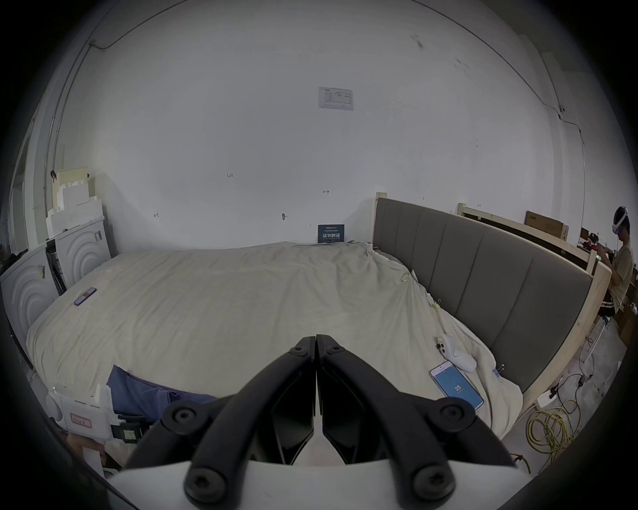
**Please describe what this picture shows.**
The picture shows a bed with a pale sheet and a grey padded headboard against a white wall, viewed past the black jaws of a gripper, with a few objects on the bed and a person at the far right.

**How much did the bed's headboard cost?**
The cost of the headboard cannot be determined from the photo.

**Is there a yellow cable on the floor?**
Yes, a yellow cable lies coiled on the floor at the right.

**When you look at this picture and think about how far things are from the camera, which would you say is nearer, the surface at (366, 252) or the surface at (325, 304)?**
the surface at (325, 304)

**Is the surface at (259, 222) less than 90cm away from where the picture was taken? Answer yes or no.**
no

**What's the depth to the lit blue screen at (456, 385)? Use centimetres. Round it.**
roughly 28cm

